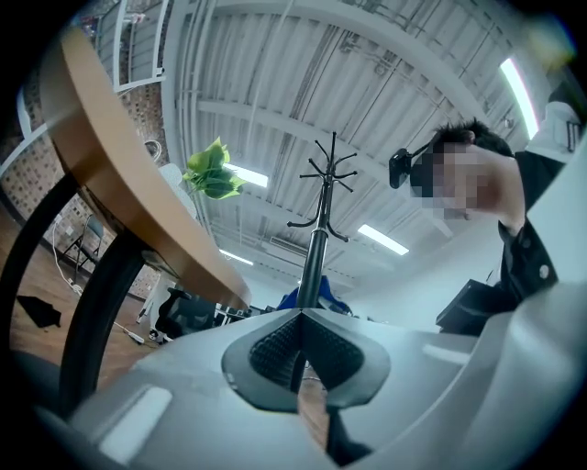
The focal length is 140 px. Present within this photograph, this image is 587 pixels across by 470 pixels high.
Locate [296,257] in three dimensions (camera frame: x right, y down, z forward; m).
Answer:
(-0.100, 0.502, 3.814)

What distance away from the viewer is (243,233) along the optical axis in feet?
12.47

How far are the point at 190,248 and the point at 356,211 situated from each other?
287.2cm

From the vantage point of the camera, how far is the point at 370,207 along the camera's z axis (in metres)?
2.49

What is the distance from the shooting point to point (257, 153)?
2151 millimetres

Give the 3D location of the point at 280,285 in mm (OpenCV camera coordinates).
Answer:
(-776, 1794, 5148)

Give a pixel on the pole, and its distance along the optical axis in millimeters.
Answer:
(314,258), 352 millimeters

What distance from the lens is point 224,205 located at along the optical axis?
328.9cm

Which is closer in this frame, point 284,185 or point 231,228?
point 284,185

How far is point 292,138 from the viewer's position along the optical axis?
73.33 inches

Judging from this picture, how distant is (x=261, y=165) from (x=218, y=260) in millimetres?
2653

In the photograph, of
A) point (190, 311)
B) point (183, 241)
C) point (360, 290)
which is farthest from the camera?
point (360, 290)

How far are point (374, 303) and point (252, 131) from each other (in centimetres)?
493.9

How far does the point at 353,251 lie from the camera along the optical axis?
3.19 meters

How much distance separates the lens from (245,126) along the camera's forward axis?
179.1 cm

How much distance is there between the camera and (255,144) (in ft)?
6.63

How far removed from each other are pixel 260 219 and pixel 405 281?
3.98 m

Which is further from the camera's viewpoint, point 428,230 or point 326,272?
point 326,272
